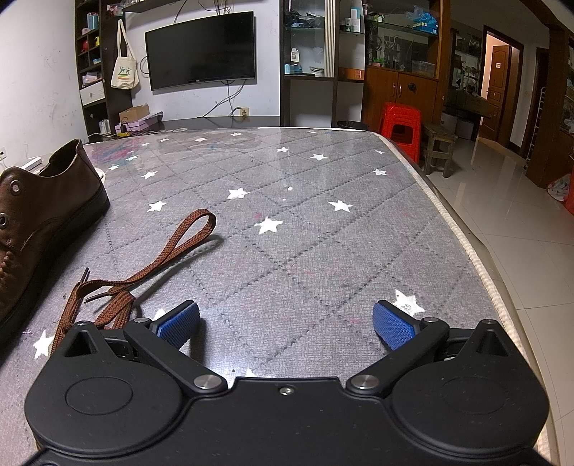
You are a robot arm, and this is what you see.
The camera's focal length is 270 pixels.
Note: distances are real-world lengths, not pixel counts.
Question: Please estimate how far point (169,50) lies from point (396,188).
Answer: about 2.46 meters

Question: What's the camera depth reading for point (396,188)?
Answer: about 0.29 meters

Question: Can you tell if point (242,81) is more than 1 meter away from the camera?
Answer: yes

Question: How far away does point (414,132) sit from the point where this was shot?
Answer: about 1.76 meters

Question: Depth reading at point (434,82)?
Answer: about 1.75 meters

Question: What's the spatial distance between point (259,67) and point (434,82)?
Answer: about 1.50 meters

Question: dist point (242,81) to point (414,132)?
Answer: about 1.46 meters

